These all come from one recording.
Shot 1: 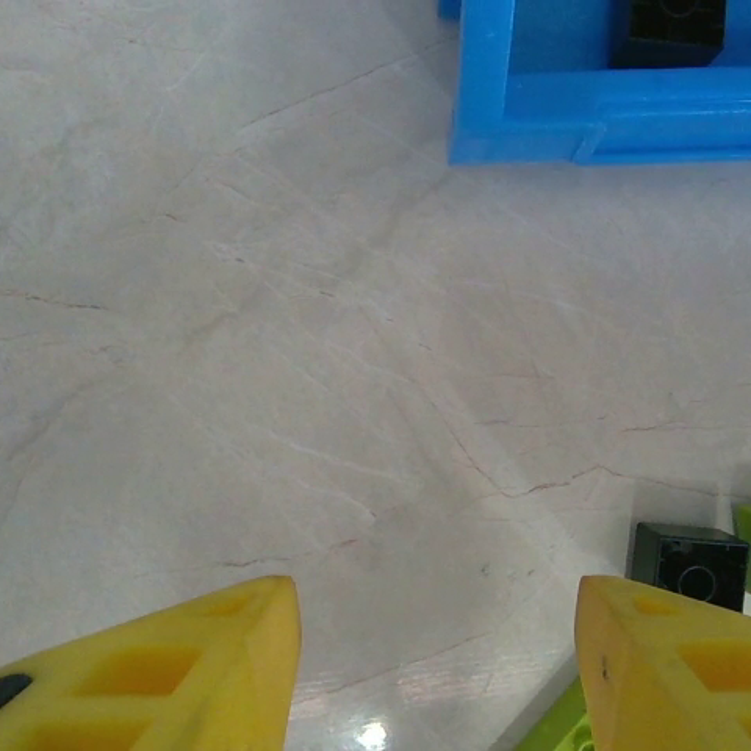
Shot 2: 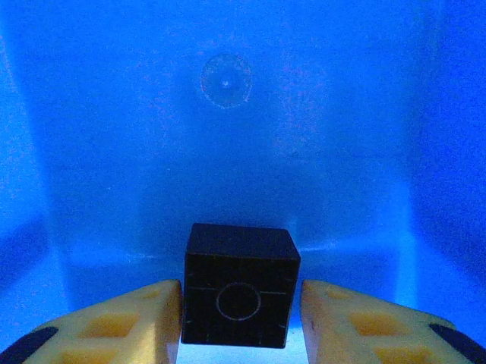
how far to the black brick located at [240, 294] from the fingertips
0.6 cm
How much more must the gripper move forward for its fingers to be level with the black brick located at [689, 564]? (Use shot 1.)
8.6 cm
